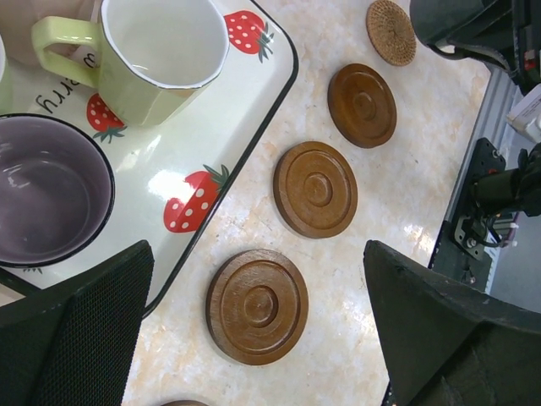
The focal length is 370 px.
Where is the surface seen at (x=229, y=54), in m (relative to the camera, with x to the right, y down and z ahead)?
(-0.044, -0.157, 0.385)

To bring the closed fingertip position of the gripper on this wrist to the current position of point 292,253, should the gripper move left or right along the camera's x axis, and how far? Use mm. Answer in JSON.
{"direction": "right", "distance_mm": 29}

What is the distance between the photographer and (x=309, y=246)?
15.99 inches

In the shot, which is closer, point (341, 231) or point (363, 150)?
point (341, 231)

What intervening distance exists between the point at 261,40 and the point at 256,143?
0.416 ft

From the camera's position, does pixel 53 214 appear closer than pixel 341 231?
Yes

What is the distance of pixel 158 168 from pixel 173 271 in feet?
0.31

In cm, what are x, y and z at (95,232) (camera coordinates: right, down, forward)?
(-10.4, 1.7, 21.4)

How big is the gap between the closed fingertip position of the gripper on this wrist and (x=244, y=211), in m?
0.22

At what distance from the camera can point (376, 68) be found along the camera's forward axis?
1.663 feet

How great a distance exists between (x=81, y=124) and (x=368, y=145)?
0.33 meters

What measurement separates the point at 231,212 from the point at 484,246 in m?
0.42

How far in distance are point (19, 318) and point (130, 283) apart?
50mm

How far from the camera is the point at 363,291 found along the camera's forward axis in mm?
437

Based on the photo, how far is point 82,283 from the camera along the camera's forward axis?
0.10 metres

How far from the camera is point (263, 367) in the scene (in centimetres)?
35.7

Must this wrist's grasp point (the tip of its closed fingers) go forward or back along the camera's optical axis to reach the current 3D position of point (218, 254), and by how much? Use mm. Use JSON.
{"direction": "forward", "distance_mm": 201}

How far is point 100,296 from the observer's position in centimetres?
9.7

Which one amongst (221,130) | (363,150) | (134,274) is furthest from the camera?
(363,150)

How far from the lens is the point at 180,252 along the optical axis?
325 millimetres

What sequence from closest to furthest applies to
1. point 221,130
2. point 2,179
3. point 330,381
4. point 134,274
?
point 134,274
point 2,179
point 221,130
point 330,381

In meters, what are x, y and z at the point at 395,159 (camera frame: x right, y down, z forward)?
(0.168, -0.059, 0.499)

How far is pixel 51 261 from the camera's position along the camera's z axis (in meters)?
0.20

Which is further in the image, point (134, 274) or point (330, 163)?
point (330, 163)

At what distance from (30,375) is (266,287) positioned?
0.30 m

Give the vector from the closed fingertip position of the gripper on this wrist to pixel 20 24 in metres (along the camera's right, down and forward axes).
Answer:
(-0.146, -0.128, 0.065)

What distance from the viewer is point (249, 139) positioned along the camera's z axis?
38.1cm
